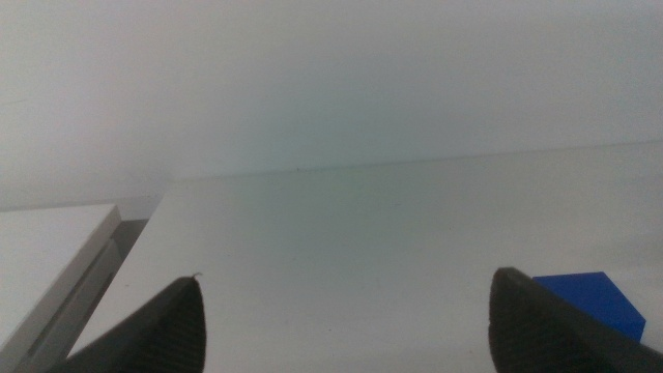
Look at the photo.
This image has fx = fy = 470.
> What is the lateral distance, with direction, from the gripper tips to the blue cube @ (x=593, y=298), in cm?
right 16.3
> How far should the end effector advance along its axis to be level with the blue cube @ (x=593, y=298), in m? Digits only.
0.152
